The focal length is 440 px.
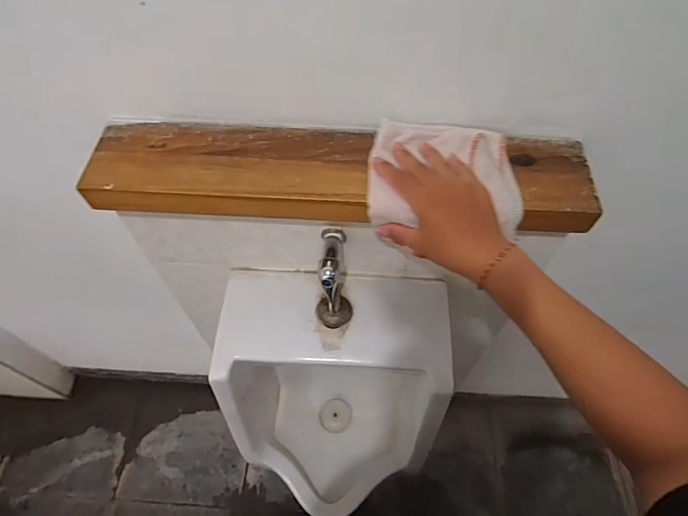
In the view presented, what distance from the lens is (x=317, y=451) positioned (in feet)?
3.28

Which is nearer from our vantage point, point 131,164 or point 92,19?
point 131,164

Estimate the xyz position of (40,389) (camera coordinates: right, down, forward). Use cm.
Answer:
(-95.9, 41.5, 139.6)

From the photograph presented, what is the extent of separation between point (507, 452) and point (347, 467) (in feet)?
2.31

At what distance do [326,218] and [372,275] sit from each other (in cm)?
18.8

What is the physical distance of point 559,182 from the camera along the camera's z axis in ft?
1.65

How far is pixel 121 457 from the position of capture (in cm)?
146.0

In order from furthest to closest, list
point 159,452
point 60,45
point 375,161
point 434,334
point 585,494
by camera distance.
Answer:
point 159,452, point 585,494, point 60,45, point 434,334, point 375,161

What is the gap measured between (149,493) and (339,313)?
119.0 cm

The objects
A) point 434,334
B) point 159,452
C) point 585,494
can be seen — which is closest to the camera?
point 434,334

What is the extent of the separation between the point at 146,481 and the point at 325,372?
83.9 centimetres

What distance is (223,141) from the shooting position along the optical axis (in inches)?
21.33

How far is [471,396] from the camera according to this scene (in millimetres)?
1499

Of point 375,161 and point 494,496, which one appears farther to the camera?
point 494,496

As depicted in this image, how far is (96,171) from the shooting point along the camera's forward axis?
516 mm

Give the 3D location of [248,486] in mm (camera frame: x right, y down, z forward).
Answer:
(-303, 723, 1401)

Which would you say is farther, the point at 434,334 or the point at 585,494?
the point at 585,494

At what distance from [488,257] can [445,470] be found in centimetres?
120.2

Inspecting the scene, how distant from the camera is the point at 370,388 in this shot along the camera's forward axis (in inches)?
40.71

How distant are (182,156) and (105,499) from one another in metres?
1.34

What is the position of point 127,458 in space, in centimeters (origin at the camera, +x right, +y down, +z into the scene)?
(-71.1, 66.1, 145.5)

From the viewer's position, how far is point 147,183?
0.51 m

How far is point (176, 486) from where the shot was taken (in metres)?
1.42
